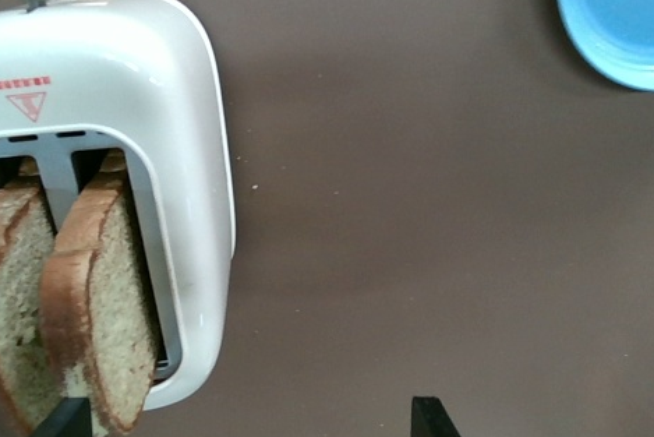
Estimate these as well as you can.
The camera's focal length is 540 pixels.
For horizontal centring in the image, the slice at x=98, y=328 has to move to the right.
In image terms, to be aligned with the gripper, the toaster at x=77, y=76 must travel to the right.
the on-screen vertical direction for getting the toaster at x=77, y=76 to the slice at x=98, y=328 is down
